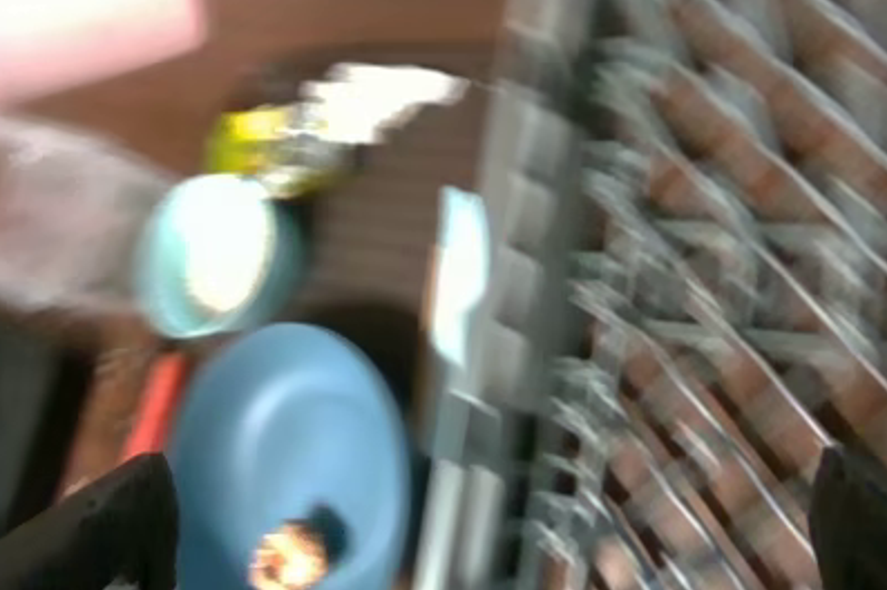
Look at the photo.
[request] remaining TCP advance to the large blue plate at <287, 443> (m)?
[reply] It's 0.32 m.
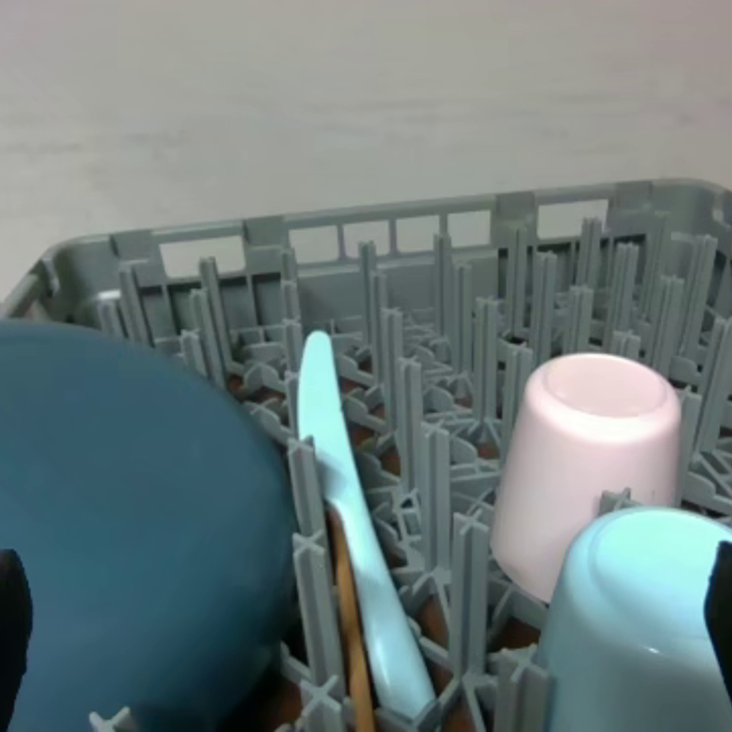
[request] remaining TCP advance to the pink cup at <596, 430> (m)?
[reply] It's 0.13 m.
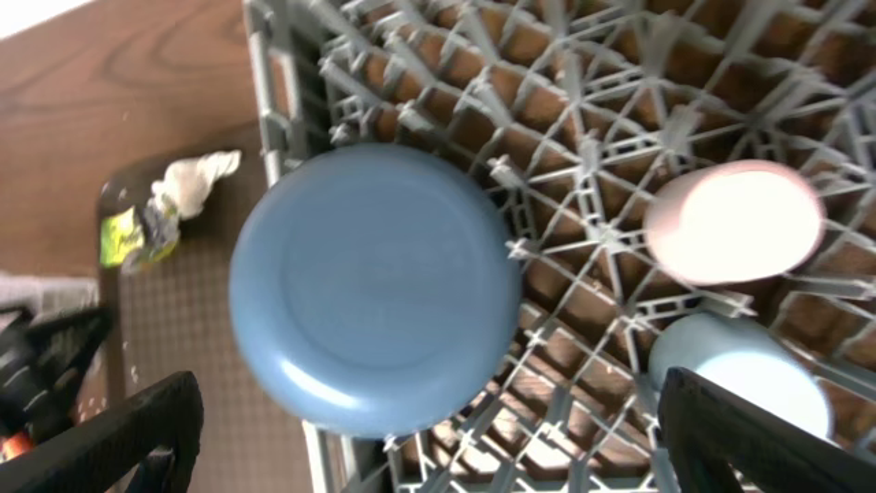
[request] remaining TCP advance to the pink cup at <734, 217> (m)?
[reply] It's 0.13 m.
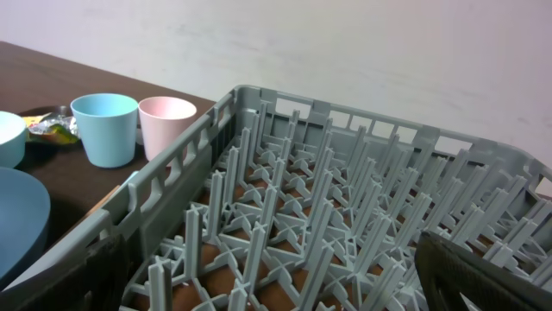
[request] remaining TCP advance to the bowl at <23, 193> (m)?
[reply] It's 0.15 m.
